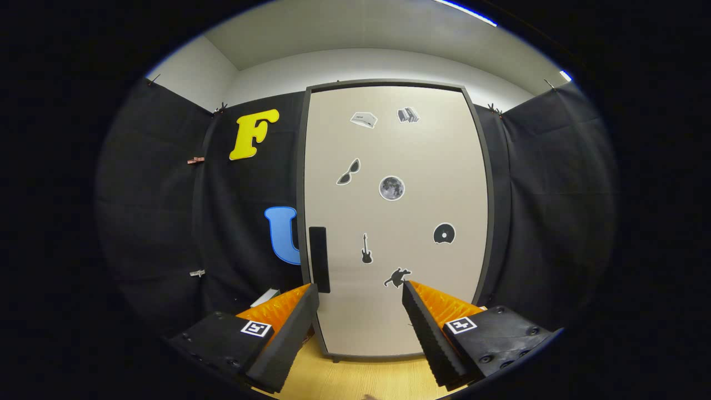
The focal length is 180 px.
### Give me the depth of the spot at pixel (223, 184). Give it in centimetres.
87.1cm

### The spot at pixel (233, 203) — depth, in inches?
34.6in

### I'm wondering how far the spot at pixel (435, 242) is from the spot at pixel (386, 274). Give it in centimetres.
11.1cm

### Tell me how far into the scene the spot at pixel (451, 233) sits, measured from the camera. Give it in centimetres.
29.7cm

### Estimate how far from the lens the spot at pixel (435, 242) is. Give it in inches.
11.9in

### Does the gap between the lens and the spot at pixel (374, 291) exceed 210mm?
Yes

